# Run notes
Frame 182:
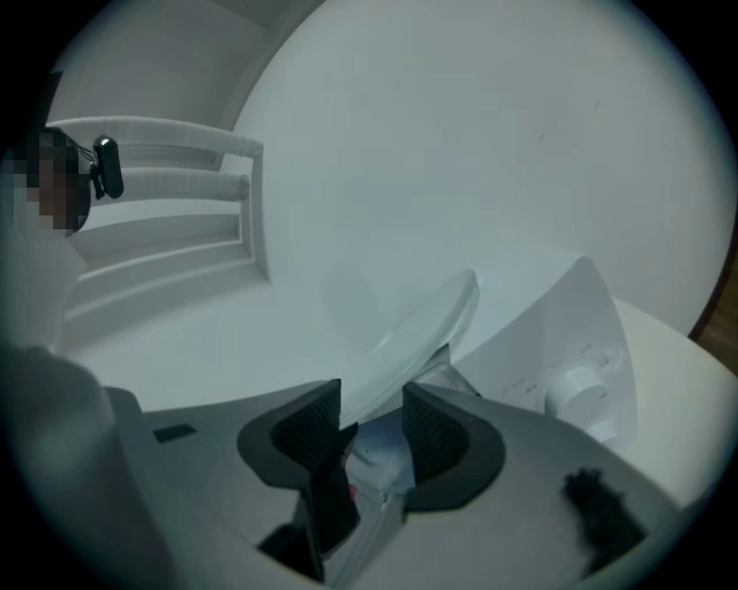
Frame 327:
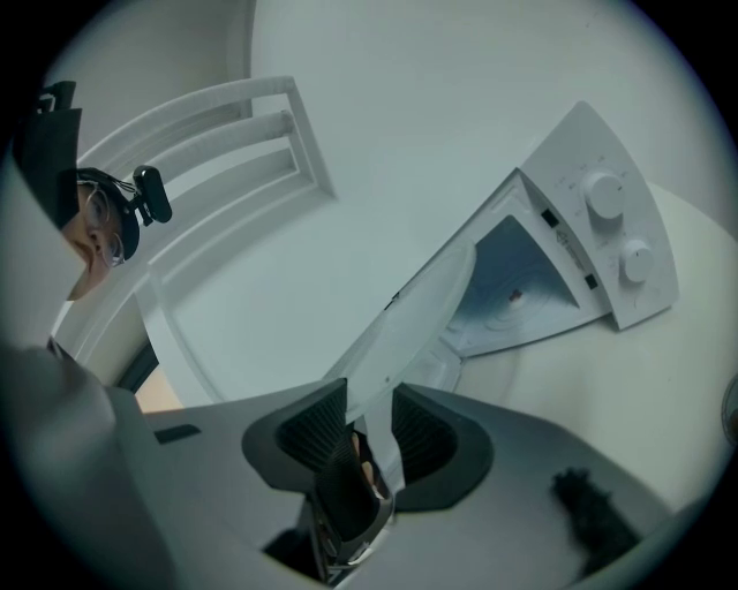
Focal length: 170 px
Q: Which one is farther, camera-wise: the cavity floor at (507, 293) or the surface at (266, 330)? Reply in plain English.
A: Looks like the surface at (266, 330).
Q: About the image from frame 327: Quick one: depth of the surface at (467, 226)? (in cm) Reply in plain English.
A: Maybe 20.6 cm.
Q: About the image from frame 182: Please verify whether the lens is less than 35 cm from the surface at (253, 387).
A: nope
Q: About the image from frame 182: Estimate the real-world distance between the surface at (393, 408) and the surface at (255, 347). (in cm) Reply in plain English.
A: My estimate is 60.3 cm.
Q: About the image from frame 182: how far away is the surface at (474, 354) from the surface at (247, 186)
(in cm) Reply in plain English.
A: Approximately 109.2 cm.
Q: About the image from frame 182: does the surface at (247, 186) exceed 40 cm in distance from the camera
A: yep
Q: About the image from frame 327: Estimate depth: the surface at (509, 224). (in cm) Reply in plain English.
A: I'd estimate 17.2 cm.
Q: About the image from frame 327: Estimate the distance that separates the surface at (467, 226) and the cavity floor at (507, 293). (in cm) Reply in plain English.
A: That's roughly 27.6 cm.
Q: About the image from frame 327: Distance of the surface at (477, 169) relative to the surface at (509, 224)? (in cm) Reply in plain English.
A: Close to 37.0 cm.
